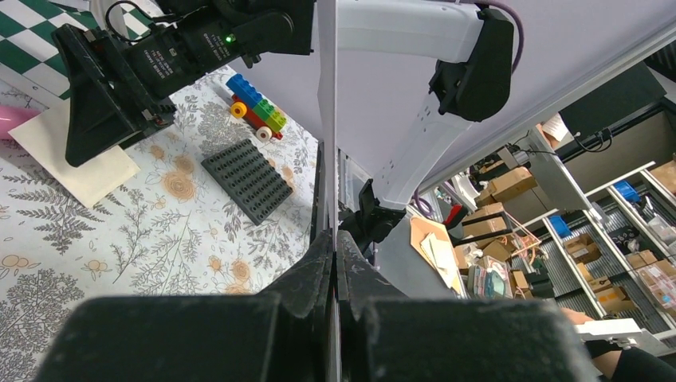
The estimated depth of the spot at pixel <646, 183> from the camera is 140 inches.
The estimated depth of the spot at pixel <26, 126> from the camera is 12 inches.
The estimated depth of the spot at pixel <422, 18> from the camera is 14 inches.
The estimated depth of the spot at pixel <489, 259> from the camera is 128 inches.
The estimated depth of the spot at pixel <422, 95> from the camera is 32 inches.
